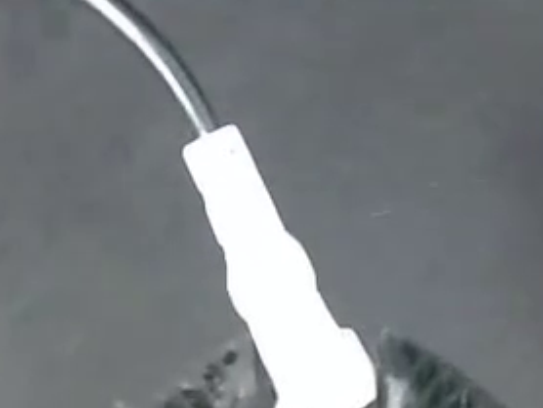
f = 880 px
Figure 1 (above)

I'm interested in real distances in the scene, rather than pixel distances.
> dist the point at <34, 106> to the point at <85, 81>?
1.3 cm
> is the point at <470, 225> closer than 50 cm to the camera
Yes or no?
Yes
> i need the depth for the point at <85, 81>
20.8 cm
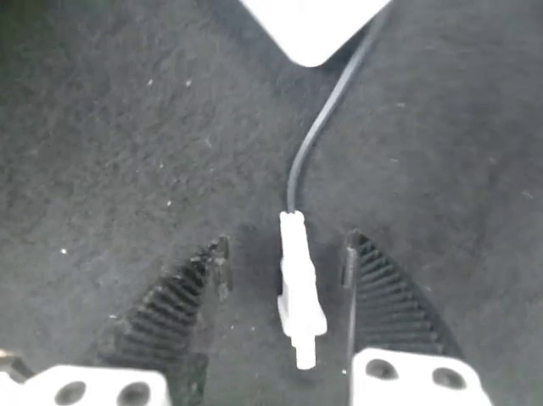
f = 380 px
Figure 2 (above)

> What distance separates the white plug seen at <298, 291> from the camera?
12.8 cm
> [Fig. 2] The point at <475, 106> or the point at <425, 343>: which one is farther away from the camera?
The point at <475, 106>
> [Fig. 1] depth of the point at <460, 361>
22.3 cm
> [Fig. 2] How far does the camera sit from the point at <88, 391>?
7.0 cm
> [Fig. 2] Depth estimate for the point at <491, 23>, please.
11.4 cm
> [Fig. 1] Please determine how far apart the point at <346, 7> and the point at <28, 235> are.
9.1 cm
